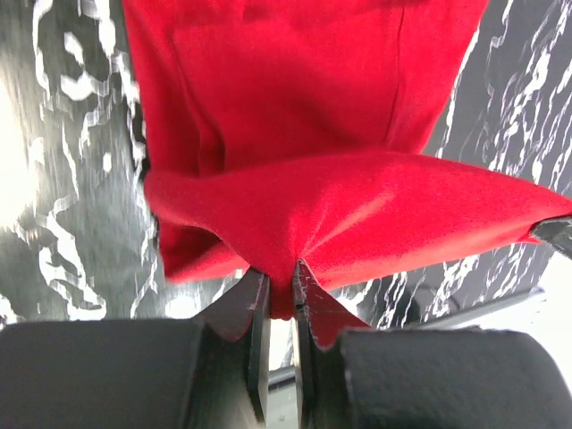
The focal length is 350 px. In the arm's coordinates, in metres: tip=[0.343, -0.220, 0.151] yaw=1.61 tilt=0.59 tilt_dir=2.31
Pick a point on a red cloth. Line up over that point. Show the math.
Red cloth: at (292, 111)
Going straight down, the gripper lands at: (203, 167)
Offset right in the image ≈ 0.069 m
Offset up in the image ≈ 0.034 m
Image right, in the arm's axes = (cos(yaw), sin(yaw)) = (cos(1.61), sin(1.61)) = (-0.039, 0.999)
Image up, in the arm's axes = (-sin(yaw), cos(yaw)) = (-0.999, -0.039)
Move = offset right · image right + offset up · image up = 0.069 · (-0.039, 0.999) + 0.034 · (-0.999, -0.039) = (-0.037, 0.068) m
Target = tip + move = (0.343, -0.220) + (-0.037, 0.068) = (0.306, -0.152) m
Length of the move = √((-0.037)² + 0.068²) = 0.077 m
Lined up before moving (within 0.02 m)? 0.077 ≥ 0.02, so no
